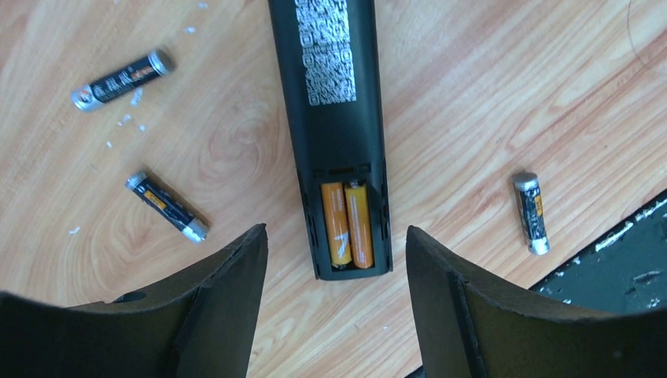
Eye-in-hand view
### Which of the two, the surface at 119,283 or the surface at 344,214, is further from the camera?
The surface at 119,283.

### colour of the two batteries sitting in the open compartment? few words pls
orange and yellow

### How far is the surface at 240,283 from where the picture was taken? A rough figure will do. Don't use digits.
Eleven centimetres.

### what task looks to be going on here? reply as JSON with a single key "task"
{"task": "changing the batteries in a remote control"}

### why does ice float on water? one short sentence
Ice is less dense than liquid water because water expands when it freezes.

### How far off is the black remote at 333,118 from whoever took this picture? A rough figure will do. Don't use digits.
Fourteen centimetres.

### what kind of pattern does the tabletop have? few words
wood grain

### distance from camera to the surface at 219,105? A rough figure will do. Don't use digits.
Fifteen centimetres.

